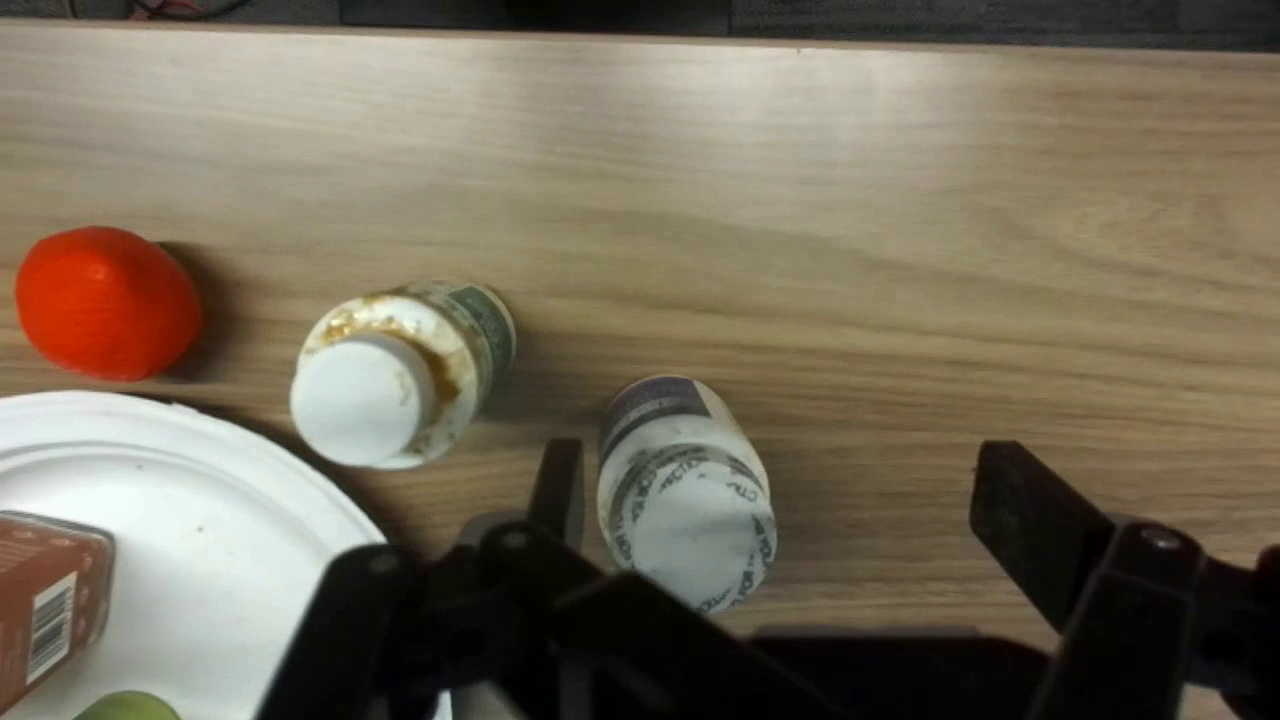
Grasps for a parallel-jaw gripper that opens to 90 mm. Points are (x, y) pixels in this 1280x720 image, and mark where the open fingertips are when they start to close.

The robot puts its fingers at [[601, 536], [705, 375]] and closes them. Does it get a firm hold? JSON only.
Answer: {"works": true}

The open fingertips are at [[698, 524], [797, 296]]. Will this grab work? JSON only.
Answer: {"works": false, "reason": "finger_hits_object"}

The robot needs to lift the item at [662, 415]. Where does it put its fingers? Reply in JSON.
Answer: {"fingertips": [[566, 508], [796, 442]]}

